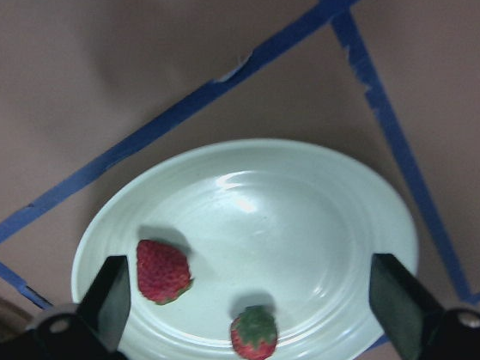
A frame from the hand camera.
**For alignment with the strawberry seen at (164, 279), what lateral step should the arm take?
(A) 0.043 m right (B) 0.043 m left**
B

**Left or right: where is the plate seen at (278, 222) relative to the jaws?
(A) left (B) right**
B

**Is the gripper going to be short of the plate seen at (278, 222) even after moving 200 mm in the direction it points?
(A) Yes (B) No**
B

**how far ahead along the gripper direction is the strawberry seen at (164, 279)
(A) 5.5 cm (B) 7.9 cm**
A

